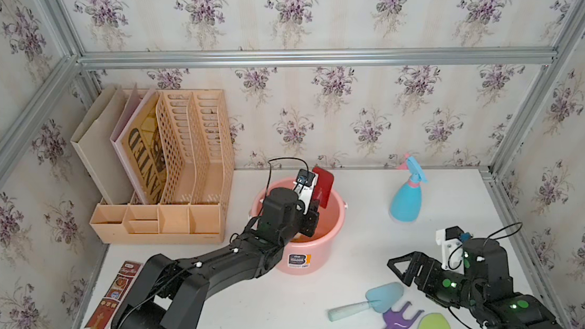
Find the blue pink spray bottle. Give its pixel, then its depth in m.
(406, 207), 1.100 m
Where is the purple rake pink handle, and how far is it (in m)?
(392, 320), 0.910 m
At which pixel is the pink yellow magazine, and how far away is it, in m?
(137, 138), 0.943 m
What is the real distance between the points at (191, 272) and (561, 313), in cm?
94.4
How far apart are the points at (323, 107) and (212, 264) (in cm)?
68.7
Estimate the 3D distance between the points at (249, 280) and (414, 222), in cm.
59.8
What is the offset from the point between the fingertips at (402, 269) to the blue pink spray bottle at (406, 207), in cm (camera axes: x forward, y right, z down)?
28.9, 8.8, -13.0
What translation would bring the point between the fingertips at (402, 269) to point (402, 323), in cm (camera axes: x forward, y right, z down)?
7.9, 2.2, 13.8
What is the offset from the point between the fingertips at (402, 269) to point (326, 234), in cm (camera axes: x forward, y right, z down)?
3.8, -15.6, -7.0
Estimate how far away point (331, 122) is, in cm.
115.0
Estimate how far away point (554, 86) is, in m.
1.014
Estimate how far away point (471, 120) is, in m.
1.153
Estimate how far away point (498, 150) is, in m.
1.219
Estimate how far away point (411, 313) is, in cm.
91.7
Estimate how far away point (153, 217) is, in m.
1.023
